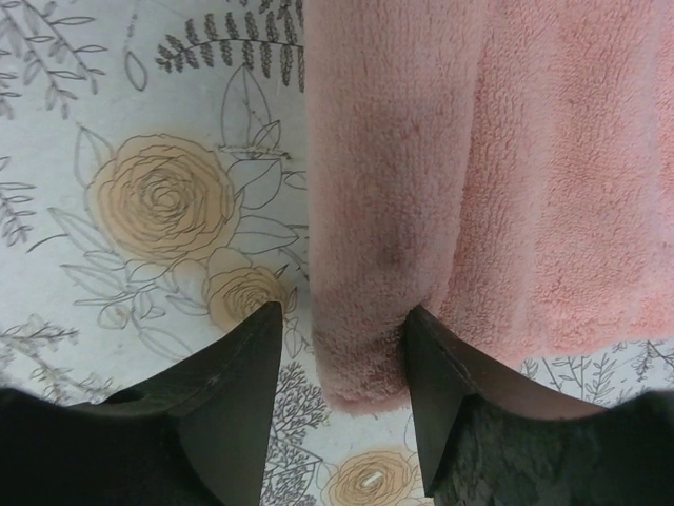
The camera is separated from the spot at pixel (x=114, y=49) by 11.7 cm.
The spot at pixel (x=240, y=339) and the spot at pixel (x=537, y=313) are 10.4 cm apart.
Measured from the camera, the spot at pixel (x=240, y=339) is 10.8 cm away.
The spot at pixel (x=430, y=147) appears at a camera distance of 12.1 cm.
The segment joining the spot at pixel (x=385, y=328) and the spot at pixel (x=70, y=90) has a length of 10.8 cm.
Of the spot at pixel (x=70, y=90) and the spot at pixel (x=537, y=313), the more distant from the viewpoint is the spot at pixel (x=537, y=313).
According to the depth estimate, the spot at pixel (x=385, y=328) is 13.9 cm from the camera.
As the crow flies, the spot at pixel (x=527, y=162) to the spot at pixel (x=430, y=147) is 3.5 cm.
